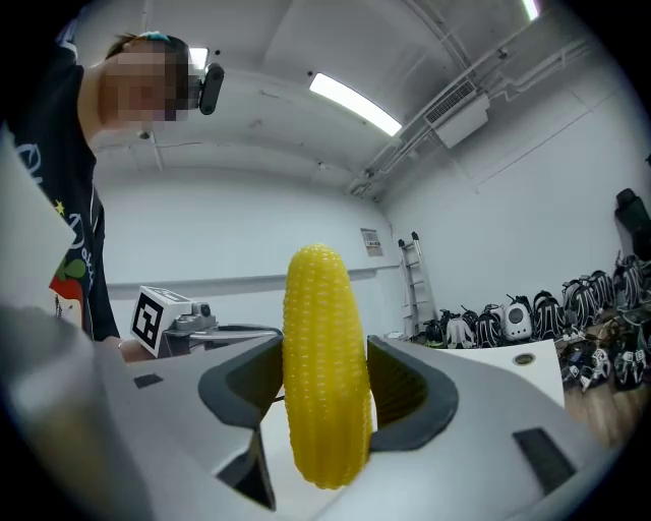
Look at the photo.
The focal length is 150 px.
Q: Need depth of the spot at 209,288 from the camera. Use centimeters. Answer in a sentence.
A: The spot at 209,288 has a depth from the camera of 138.7cm.
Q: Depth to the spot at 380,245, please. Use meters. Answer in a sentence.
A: From the viewpoint of this photo, the spot at 380,245 is 2.807m away.
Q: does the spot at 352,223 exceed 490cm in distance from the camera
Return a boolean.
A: False
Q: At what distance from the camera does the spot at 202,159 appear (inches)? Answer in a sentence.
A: The spot at 202,159 lies at roughly 60.0in from the camera.
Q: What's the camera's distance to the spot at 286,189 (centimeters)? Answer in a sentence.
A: The distance between the lens and the spot at 286,189 is 218.2cm.
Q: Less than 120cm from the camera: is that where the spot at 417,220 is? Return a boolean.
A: False
